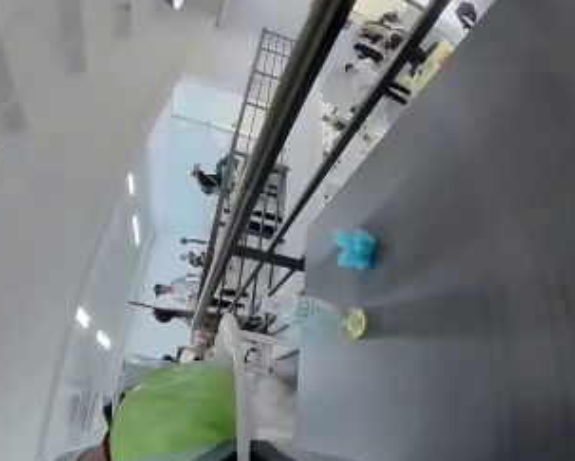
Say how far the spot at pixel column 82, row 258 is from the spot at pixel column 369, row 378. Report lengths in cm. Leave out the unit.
343.4
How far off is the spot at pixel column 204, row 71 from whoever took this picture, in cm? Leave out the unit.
471.5
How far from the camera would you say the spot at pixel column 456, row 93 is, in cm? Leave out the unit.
52.2
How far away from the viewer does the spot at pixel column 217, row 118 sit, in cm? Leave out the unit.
483.4
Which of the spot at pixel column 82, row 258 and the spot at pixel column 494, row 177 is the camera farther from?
spot at pixel column 82, row 258
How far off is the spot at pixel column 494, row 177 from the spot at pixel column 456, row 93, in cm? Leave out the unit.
22.3
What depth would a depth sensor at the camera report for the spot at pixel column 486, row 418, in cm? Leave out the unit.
25.8
